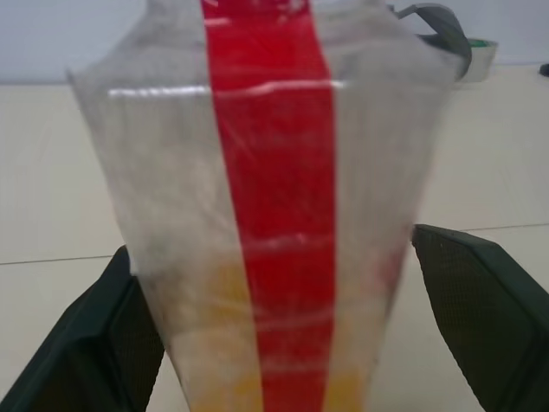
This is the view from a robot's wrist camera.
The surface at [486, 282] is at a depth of 7 centimetres.
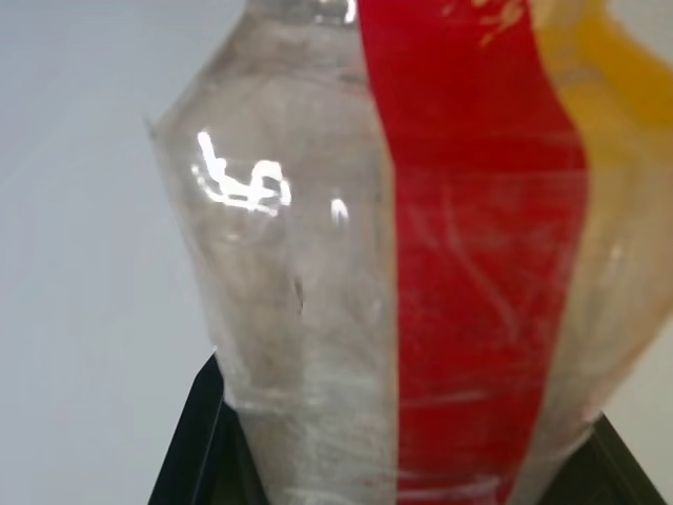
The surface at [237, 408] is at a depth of 7 centimetres.
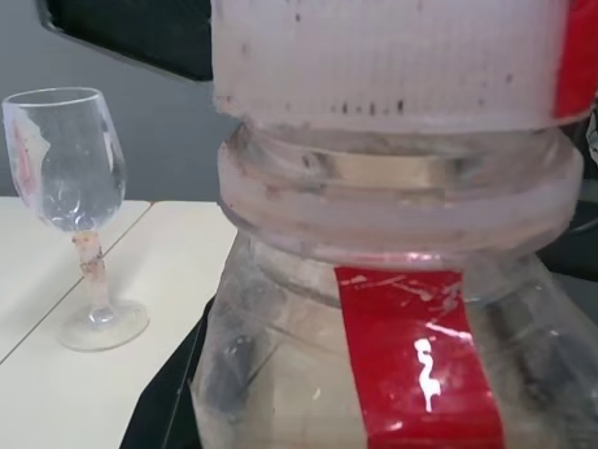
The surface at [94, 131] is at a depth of 34 centimetres.
